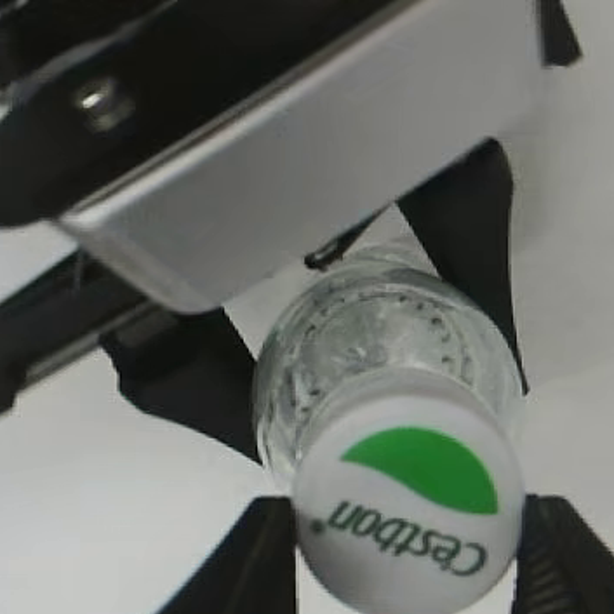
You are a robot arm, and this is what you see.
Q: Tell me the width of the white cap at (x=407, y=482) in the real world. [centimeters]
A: approx. 3.1 centimeters
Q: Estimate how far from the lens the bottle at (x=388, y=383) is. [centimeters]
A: approx. 11.9 centimeters
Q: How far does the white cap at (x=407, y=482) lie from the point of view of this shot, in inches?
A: approx. 4.4 inches
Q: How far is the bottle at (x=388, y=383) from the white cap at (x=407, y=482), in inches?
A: approx. 0.6 inches
